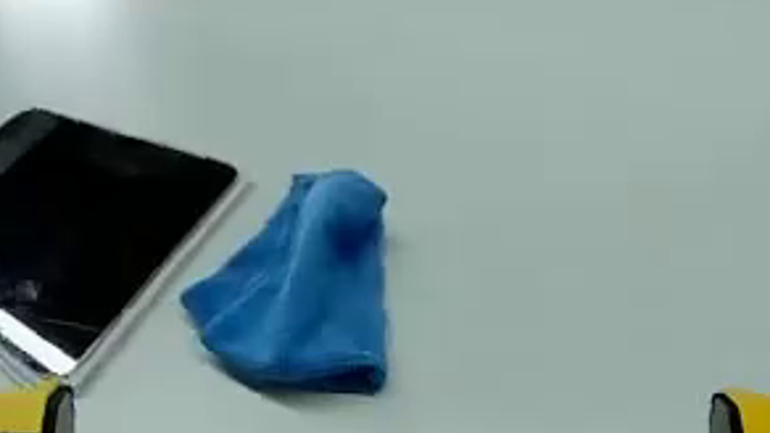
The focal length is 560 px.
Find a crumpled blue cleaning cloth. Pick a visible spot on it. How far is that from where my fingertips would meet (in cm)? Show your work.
Where the fingertips would meet: pixel (407, 373), depth ≈ 12.8 cm
Crumpled blue cleaning cloth: pixel (296, 278), depth ≈ 22.0 cm
Ahead = object depth - fingertip depth = 22.0 - 12.8 = 9.2 cm
Right of the fingertips ≈ -3.7 cm
Down from the fingertips ≈ -0.2 cm
Total distance = √(ahead² + right² + down²) = √(9.2² + (-3.7)² + (-0.2)²) = 9.9 cm
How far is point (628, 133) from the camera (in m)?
0.314
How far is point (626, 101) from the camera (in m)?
0.342
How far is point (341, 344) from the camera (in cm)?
20.3
